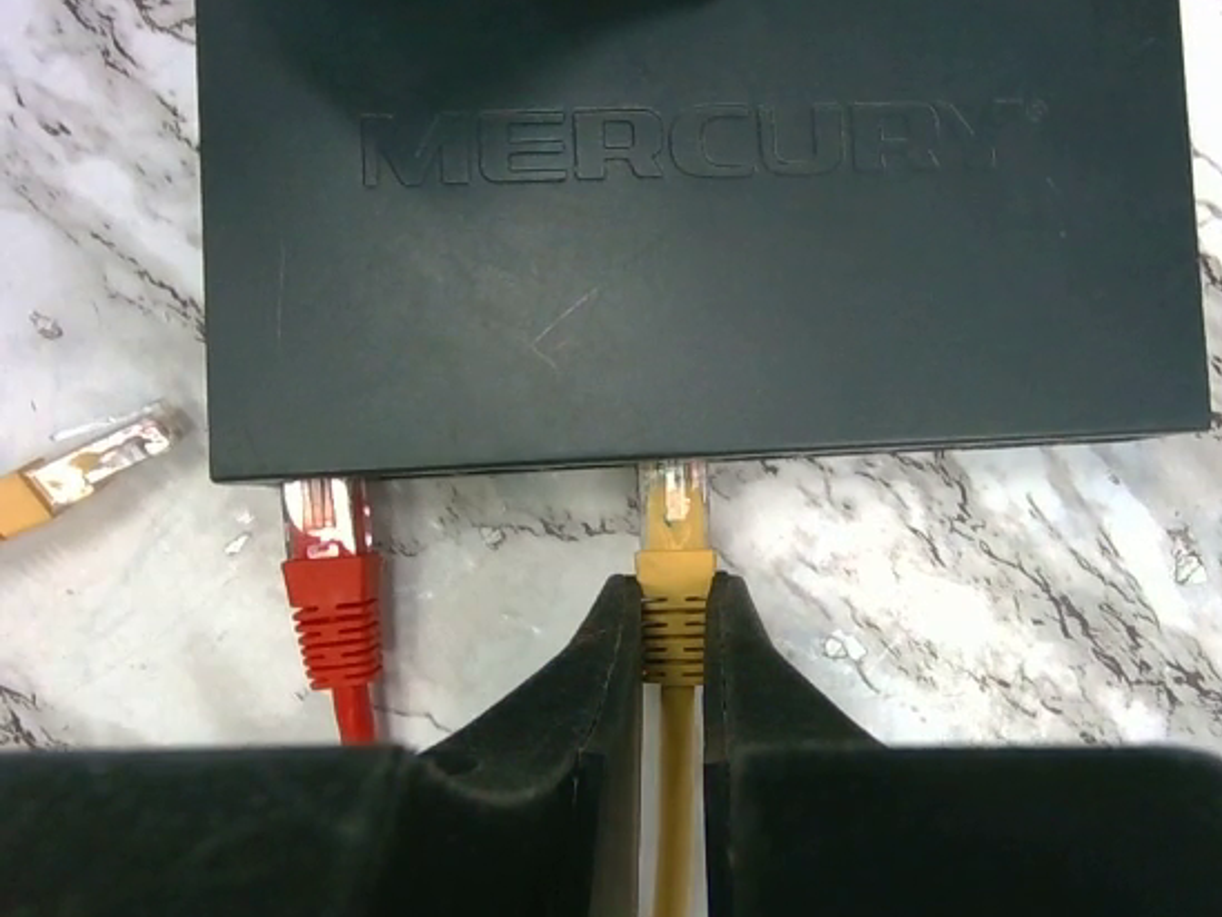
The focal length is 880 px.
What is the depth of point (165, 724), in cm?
15.2
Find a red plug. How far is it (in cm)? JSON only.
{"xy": [334, 568], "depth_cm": 13.9}
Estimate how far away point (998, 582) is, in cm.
16.4
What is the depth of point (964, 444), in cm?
14.0
